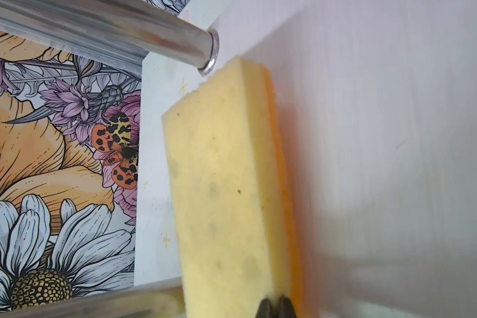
What movement along the gripper's own three axes takes its tips to the thick yellow sponge, in millimetres? Answer in JSON. Use signs: + is right and up and forward.
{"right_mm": -16, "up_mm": 13, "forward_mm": 15}
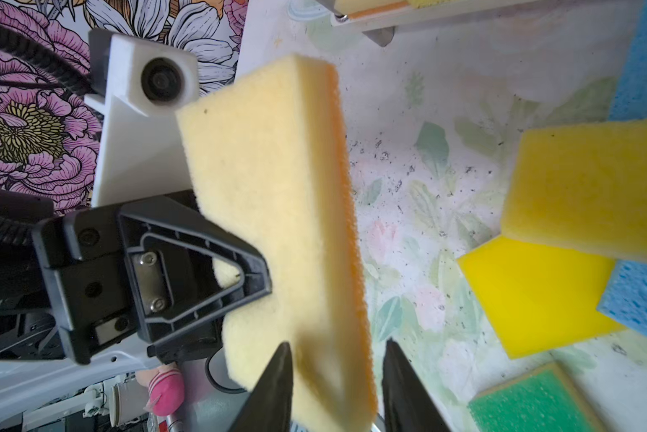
What movement along the gripper's own three axes takes its tips to the thick yellow sponge near column 625, row 189, in millimetres? Answer in JSON. Positive means right and up and forward.
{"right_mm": 147, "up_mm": 25, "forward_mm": 68}
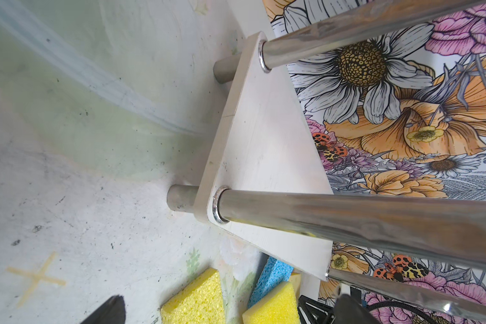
What movement along the gripper's own three axes takes its tips to the thick yellow sponge near column 192, row 312, in millimetres? Answer in JSON. Use signs: + is right and up and forward.
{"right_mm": -42, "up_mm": -128, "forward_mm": 87}
